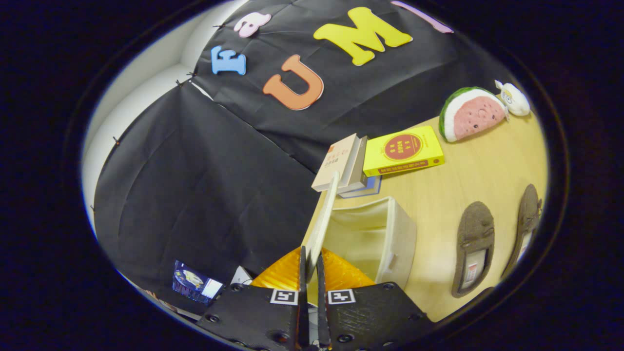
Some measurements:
Checking the cream plastic storage box @ x=390, y=234 against the book @ x=403, y=150, the one with less depth is the cream plastic storage box.
The distance between the lens and the point at x=380, y=146 is 543 millimetres.
Comparing the point at x=275, y=171 with the point at x=317, y=82, the nearer to the camera is the point at x=317, y=82.
The point at x=202, y=103 appears at a camera distance of 763 millimetres.
Measured from the camera, the point at x=342, y=107 is 719 millimetres away.
In camera coordinates, the point at x=318, y=134 has a depth of 905 millimetres.
Judging by eye, the point at x=264, y=148 is 1003 millimetres from the camera.
